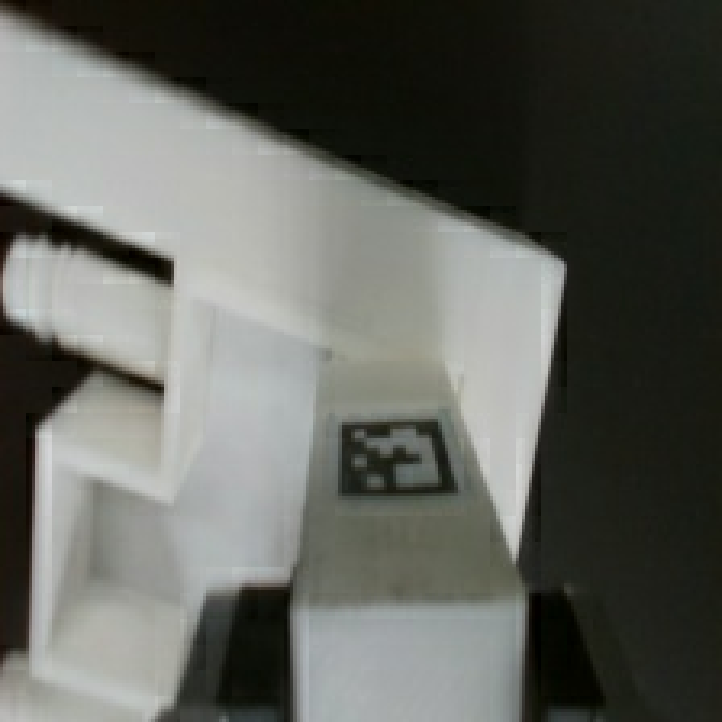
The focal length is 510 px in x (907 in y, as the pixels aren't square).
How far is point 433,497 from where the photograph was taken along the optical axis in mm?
80

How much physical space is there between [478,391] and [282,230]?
5.5 centimetres

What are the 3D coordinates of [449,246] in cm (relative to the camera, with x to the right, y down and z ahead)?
(2.1, -1.5, 12.7)

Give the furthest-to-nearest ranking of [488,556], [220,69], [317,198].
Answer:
[220,69] → [317,198] → [488,556]

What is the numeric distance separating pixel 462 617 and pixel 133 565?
0.141 metres

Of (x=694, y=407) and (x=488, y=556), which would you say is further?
(x=694, y=407)

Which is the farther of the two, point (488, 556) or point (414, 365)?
point (414, 365)

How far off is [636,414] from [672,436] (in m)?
0.013

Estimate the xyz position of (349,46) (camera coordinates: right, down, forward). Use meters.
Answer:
(-0.005, -0.050, 0.146)

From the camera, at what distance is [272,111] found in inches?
5.83

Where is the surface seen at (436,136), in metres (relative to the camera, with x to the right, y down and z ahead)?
(0.021, -0.036, 0.150)

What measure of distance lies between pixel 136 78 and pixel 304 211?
4.3cm

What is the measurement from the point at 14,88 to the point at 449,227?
10.7 cm

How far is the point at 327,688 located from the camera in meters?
0.068

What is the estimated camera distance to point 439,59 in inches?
5.79

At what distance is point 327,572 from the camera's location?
0.231 ft

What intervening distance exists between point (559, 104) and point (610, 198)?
0.023m

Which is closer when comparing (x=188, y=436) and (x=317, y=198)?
(x=317, y=198)

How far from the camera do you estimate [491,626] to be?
0.067 m

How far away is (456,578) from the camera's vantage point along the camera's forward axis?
69 millimetres

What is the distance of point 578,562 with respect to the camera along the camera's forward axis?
167mm

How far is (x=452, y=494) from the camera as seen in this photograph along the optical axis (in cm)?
8.1

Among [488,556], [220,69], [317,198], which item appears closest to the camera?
[488,556]
